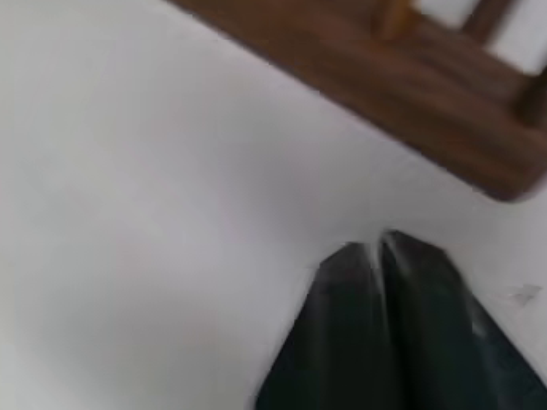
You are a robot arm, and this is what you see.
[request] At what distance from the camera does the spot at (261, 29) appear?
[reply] ~0.131 metres
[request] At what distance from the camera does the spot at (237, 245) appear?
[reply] ~0.135 metres
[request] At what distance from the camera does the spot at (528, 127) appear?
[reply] ~0.121 metres
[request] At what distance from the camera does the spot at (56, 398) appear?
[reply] ~0.122 metres
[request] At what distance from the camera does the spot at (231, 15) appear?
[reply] ~0.133 metres
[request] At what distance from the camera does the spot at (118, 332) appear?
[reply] ~0.127 metres
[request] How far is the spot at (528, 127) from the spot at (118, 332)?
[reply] ~0.091 metres
